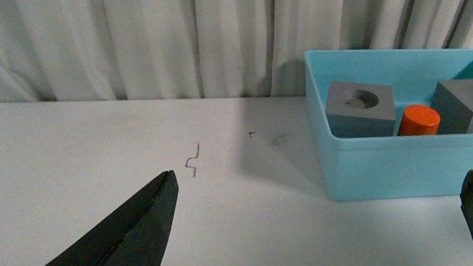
The side of the gripper that the cube near (360, 109) is on is the right.
The side of the gripper that the small orange cylinder near (419, 119) is on is the right.
The side of the gripper that the blue box near (373, 168) is on is the right.
Depth-wise, along the approach, the blue box near (373, 168) lies in front of the fingers by 22.3 cm.
The axial distance from the jaws to the small orange cylinder near (419, 119) is 29.1 cm.
Along the tool axis, the cube near (360, 109) sits beyond the tool tip by 30.8 cm.
